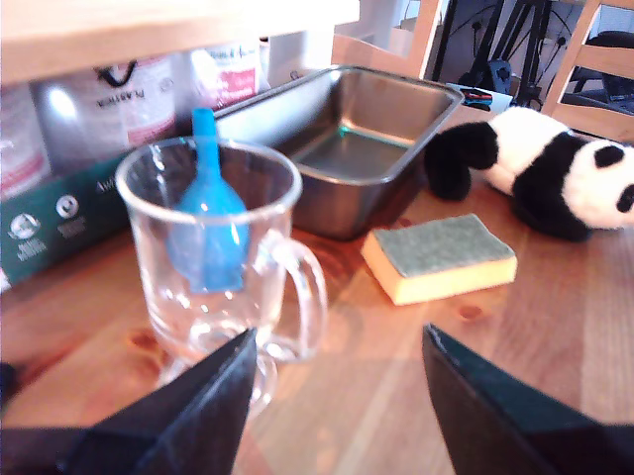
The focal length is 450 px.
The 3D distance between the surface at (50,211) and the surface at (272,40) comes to 327 millimetres.
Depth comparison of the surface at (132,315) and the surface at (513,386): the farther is the surface at (132,315).
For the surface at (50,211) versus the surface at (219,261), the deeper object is the surface at (50,211).
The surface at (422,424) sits 218 millimetres from the camera.
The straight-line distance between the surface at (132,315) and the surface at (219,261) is 130 millimetres.
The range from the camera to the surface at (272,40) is 496 millimetres.
